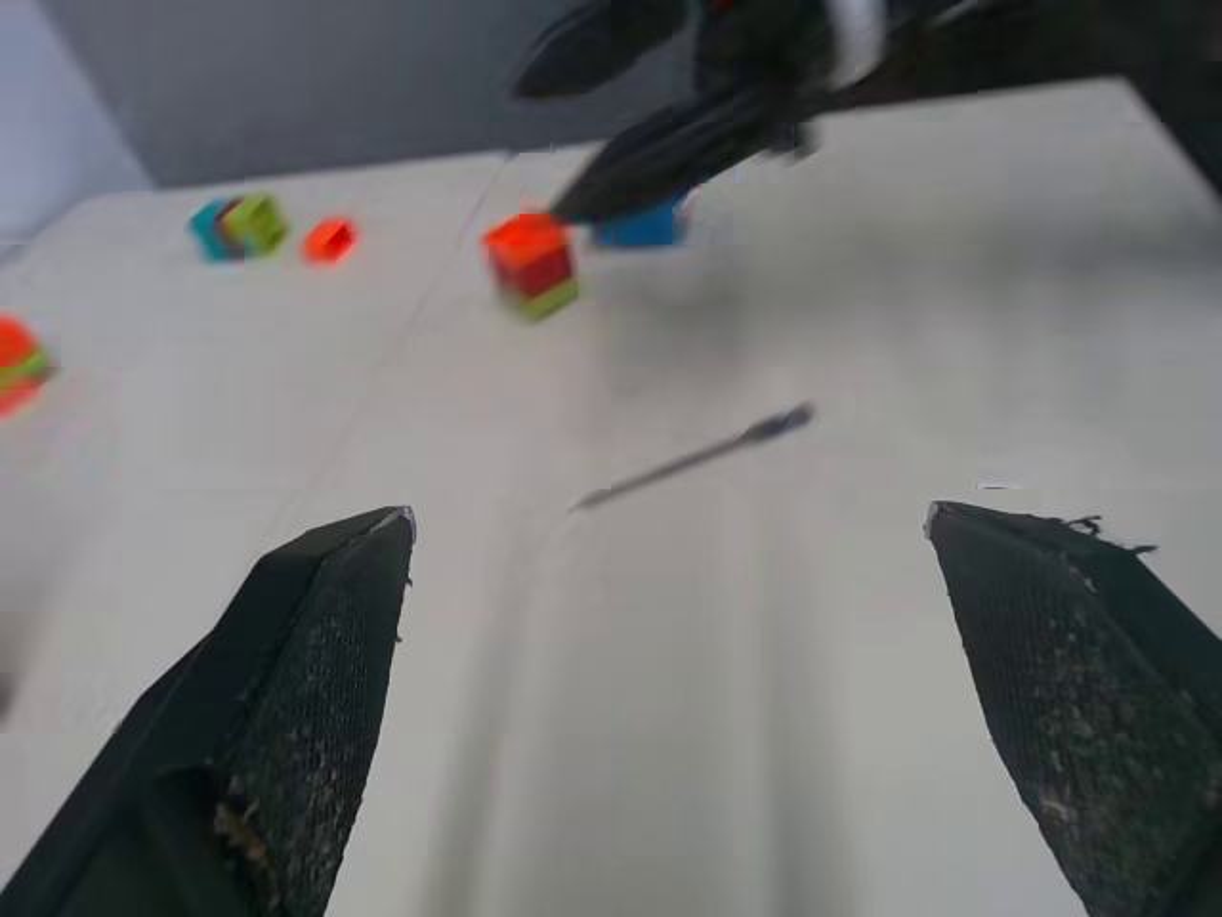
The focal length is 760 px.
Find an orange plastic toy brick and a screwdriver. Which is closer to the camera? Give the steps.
Orange plastic toy brick: at (333, 237), depth ≈ 47.5 cm
Screwdriver: at (778, 425), depth ≈ 28.6 cm
Depths: 28.6 < 47.5
Closer: screwdriver
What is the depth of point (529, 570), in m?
0.26
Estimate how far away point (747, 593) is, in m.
0.24
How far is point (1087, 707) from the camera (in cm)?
7.0
